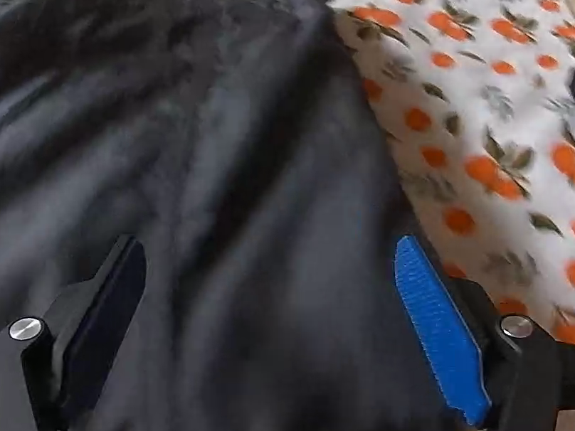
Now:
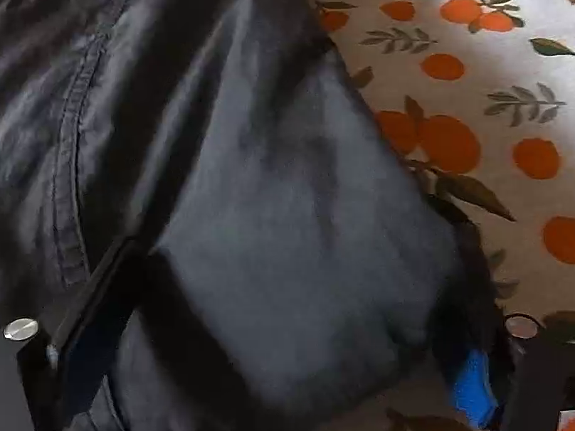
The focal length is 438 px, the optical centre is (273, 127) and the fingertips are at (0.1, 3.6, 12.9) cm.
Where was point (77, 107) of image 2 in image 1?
[171, 187]
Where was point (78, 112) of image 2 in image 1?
[173, 193]
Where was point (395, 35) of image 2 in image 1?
[426, 181]
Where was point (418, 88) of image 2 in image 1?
[437, 235]
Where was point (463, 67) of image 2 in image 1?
[473, 225]
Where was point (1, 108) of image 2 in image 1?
[80, 150]
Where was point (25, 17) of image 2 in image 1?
[100, 47]
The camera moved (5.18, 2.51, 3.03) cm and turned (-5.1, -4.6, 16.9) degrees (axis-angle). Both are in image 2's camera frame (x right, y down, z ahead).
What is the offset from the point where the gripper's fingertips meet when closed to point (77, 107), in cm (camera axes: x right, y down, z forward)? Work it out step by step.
In image 1: (171, 187)
Lens distortion: too large to triangulate
Estimated depth ≈ 14.8 cm
Right of the camera ≈ -7.1 cm
Down from the camera ≈ -0.7 cm
Offset = (right, down, depth) - fingertips = (-7.1, -0.7, 14.8) - (0.1, 3.6, 12.9) = (-7.2, -4.3, 1.9) cm
Is that point where the fingertips would close? no
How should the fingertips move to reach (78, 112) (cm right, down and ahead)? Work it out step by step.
In image 1: (173, 193)
Lens distortion: too large to triangulate
Estimated depth ≈ 14.6 cm
Right of the camera ≈ -7.0 cm
Down from the camera ≈ -0.5 cm
Offset = (right, down, depth) - fingertips = (-7.0, -0.5, 14.6) - (0.1, 3.6, 12.9) = (-7.1, -4.1, 1.7) cm
Is that point where the fingertips would close? no
